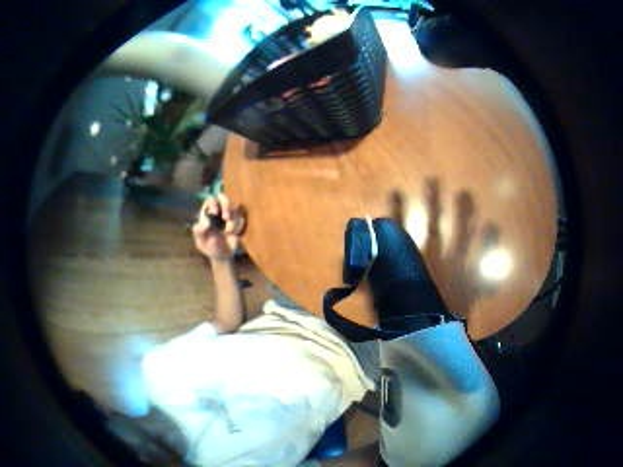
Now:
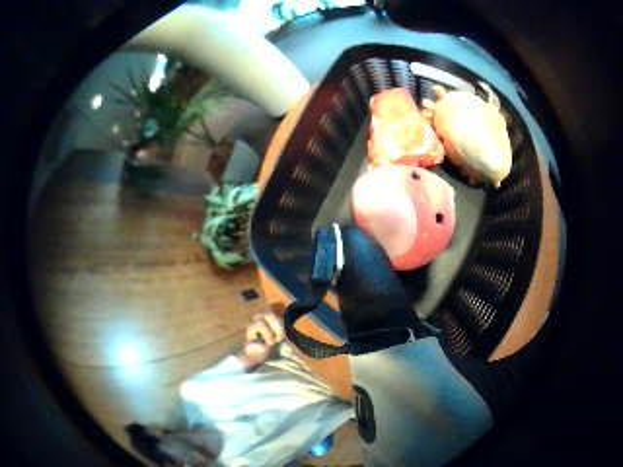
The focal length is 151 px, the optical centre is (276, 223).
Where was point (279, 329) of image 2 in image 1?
[228, 214]
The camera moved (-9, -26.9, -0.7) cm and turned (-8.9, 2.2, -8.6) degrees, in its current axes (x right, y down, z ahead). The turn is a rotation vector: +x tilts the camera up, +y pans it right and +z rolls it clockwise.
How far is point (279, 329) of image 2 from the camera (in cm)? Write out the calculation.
Match in image 1: (228, 214)
Lens distortion: too large to triangulate
Estimated depth: about 24.9 cm
